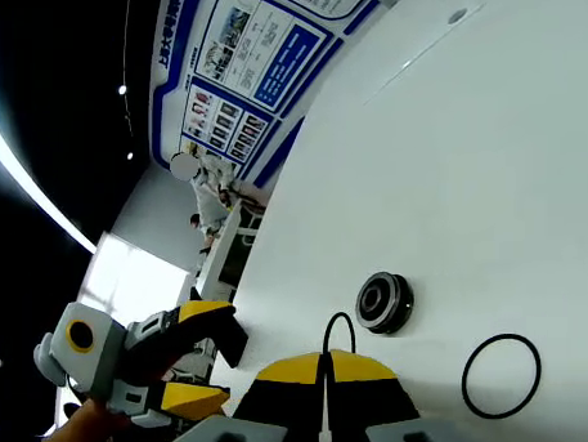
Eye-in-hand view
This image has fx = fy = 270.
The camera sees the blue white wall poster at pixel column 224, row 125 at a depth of 2.95 m.
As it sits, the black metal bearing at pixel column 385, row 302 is 0.02 m tall.
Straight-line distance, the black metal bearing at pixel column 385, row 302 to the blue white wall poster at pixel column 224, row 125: 3.28 m.
